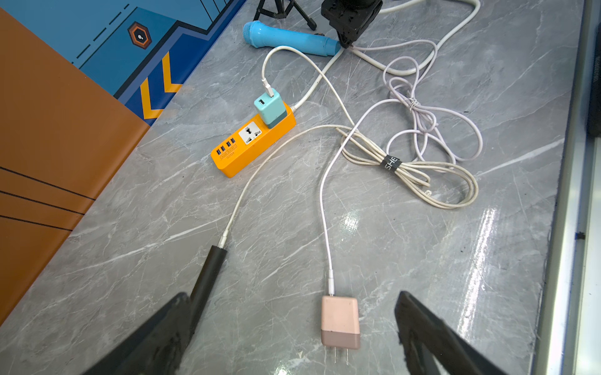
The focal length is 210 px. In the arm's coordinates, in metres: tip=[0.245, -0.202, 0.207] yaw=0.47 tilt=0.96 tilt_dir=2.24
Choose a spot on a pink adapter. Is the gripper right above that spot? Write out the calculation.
Pink adapter: pixel (339, 320)
Where the gripper would land: (333, 299)
Gap right in the image ≈ 0.005 m
Gap up in the image ≈ -0.019 m
Image right, in the arm's axes = (cos(yaw), sin(yaw)) = (cos(0.47), sin(0.47)) = (0.892, 0.453)
Image up, in the arm's axes = (-sin(yaw), cos(yaw)) = (-0.453, 0.892)
Move = gap right × image right + gap up × image up = 0.005 × (0.892, 0.453) + (-0.019) × (-0.453, 0.892) = (0.013, -0.015) m
New position = tip + move = (0.245, -0.202) + (0.013, -0.015) = (0.258, -0.217) m
Length of the move = √(0.013² + (-0.015)²) = 0.01985 m
Lined up (within 0.02 m)? 0.01985 < 0.02, so yes
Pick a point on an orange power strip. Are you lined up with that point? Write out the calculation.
Orange power strip: pixel (254, 142)
Where the gripper would land: (333, 299)
Gap right in the image ≈ -0.115 m
Gap up in the image ≈ 0.223 m
Image right, in the arm's axes = (cos(yaw), sin(yaw)) = (cos(0.47), sin(0.47)) = (0.892, 0.453)
Image up, in the arm's axes = (-sin(yaw), cos(yaw)) = (-0.453, 0.892)
Move = gap right × image right + gap up × image up = -0.115 × (0.892, 0.453) + 0.223 × (-0.453, 0.892) = (-0.204, 0.147) m
New position = tip + move = (0.245, -0.202) + (-0.204, 0.147) = (0.041, -0.055) m
Length of the move = √((-0.204)² + 0.147²) = 0.251 m
Lined up (within 0.02 m)? 0.251 ≥ 0.02, so no
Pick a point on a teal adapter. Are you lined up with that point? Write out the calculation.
Teal adapter: pixel (270, 108)
Where the gripper would land: (333, 299)
Gap right in the image ≈ -0.071 m
Gap up in the image ≈ 0.248 m
Image right, in the arm's axes = (cos(yaw), sin(yaw)) = (cos(0.47), sin(0.47)) = (0.892, 0.453)
Image up, in the arm's axes = (-sin(yaw), cos(yaw)) = (-0.453, 0.892)
Move = gap right × image right + gap up × image up = -0.071 × (0.892, 0.453) + 0.248 × (-0.453, 0.892) = (-0.176, 0.189) m
New position = tip + move = (0.245, -0.202) + (-0.176, 0.189) = (0.069, -0.013) m
Length of the move = √((-0.176)² + 0.189²) = 0.258 m
Lined up (within 0.02 m)? 0.258 ≥ 0.02, so no
